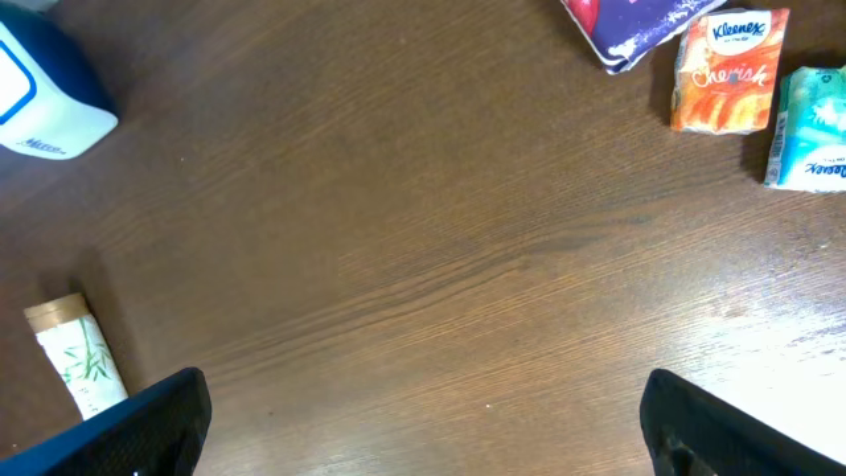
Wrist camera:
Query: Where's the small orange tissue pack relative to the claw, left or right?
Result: It's right for the small orange tissue pack.
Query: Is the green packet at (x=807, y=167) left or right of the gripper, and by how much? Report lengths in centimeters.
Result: Looks like 25 cm to the right.
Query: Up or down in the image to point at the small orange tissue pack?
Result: Up, toward the small orange tissue pack.
